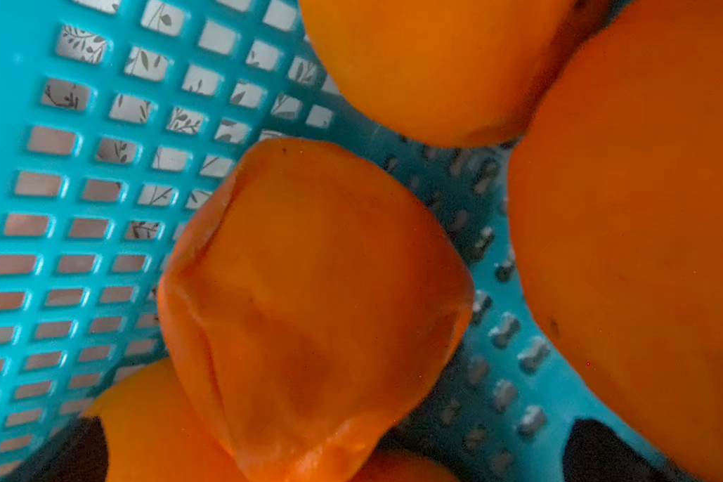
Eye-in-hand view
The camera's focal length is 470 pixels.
**How far ahead of the fingertips, in the direction they point, is the teal basket @ (124, 57), in cm? A rough figure will do.**
3

**Please tell me if, in the camera image, the end effector must shift up or down to be aimed at the teal basket @ (124, 57).**
up

**Do we move right or left to line up with the teal basket @ (124, 57)?**
left

